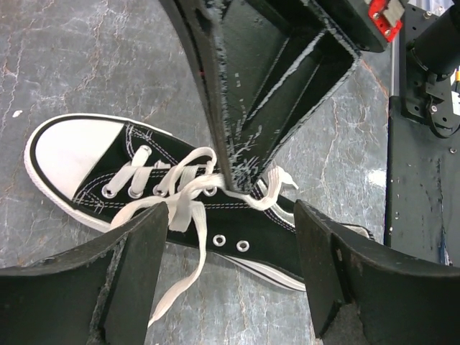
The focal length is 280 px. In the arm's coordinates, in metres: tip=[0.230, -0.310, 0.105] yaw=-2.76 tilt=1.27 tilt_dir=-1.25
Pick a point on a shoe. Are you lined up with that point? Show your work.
Shoe: at (98, 164)
Going straight down, the gripper lands at: (217, 228)
Gap right in the picture ≈ -0.083 m
Gap up in the picture ≈ 0.040 m
Picture right, in the arm's axes = (cos(yaw), sin(yaw)) = (cos(-2.76), sin(-2.76)) = (-0.928, -0.372)
Picture up, in the arm's axes = (-sin(yaw), cos(yaw)) = (0.372, -0.928)
Move = gap right × picture right + gap up × picture up = -0.083 × (-0.928, -0.372) + 0.040 × (0.372, -0.928) = (0.092, -0.006) m
New position = tip + move = (0.230, -0.310) + (0.092, -0.006) = (0.322, -0.316) m
Distance to move = √(0.092² + (-0.006)²) = 0.092 m
Lined up (within 0.02 m)? 0.092 ≥ 0.02, so no
